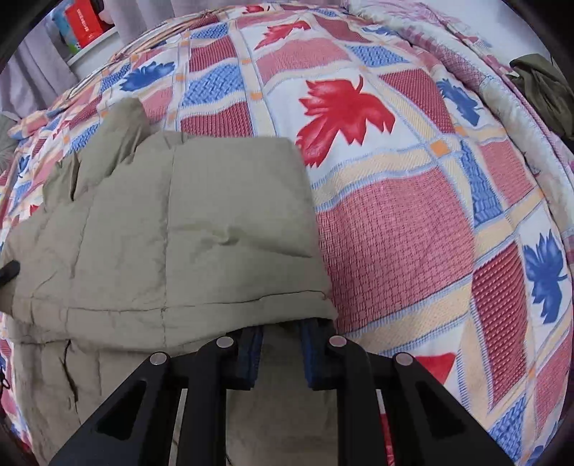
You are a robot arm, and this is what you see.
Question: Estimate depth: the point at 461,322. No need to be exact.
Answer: 109 mm

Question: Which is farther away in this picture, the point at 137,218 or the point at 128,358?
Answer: The point at 137,218

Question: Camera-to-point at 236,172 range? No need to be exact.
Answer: 150 mm

